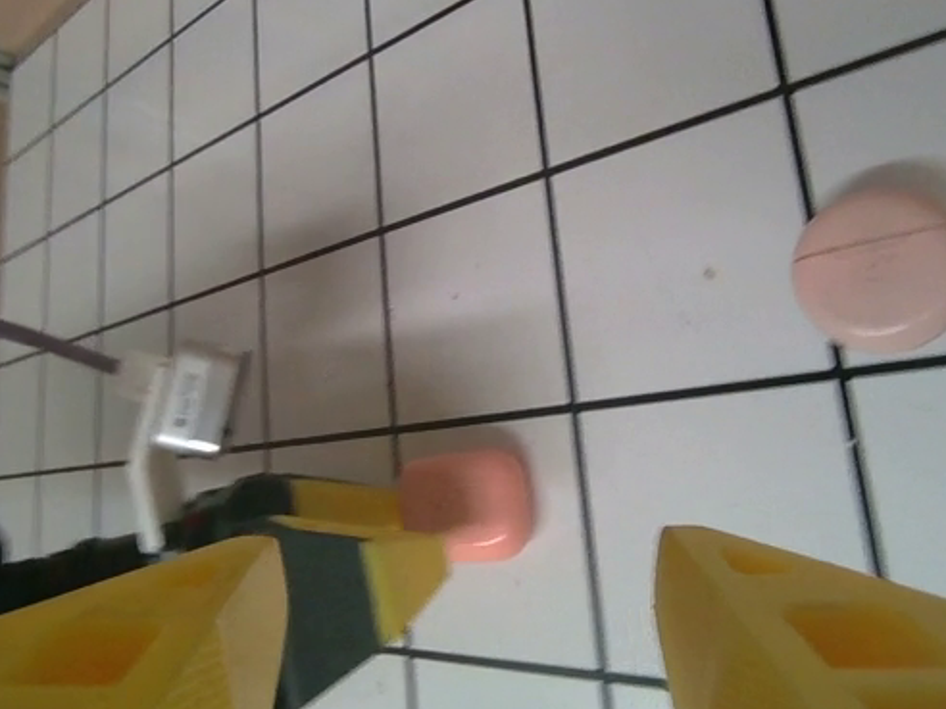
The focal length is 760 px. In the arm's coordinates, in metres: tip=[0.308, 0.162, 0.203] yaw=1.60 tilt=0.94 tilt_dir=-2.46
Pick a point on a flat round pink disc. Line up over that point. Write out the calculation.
Flat round pink disc: pixel (885, 260)
Spot straight below the gripper: (858, 504)
Offset right in the image: about 0.022 m
Offset up in the image: about 0.070 m
Image right, in the arm's axes = (cos(yaw), sin(yaw)) = (cos(1.60), sin(1.60)) = (-0.029, 1.000)
Image up, in the arm's axes = (-sin(yaw), cos(yaw)) = (-1.000, -0.029)
Move = offset right * image right + offset up * image up = 0.022 * (-0.029, 1.000) + 0.070 * (-1.000, -0.029) = (-0.071, 0.020) m
New position = tip + move = (0.308, 0.162) + (-0.071, 0.020) = (0.237, 0.182) m
Distance to move = sqrt((-0.071)^2 + 0.020^2) = 0.074 m
Already lined up (within 0.02 m)? 0.074 >= 0.02, so no
